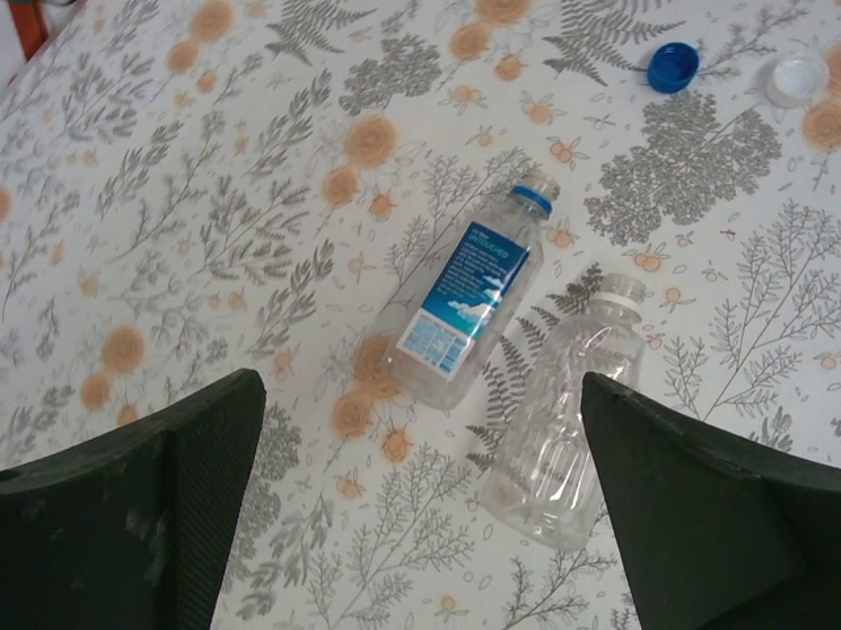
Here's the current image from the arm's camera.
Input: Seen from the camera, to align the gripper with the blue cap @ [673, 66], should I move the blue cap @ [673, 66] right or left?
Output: left
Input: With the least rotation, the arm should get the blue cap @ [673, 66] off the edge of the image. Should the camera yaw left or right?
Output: left
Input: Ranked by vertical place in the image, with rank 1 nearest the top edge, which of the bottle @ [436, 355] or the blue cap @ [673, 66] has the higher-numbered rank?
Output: the bottle
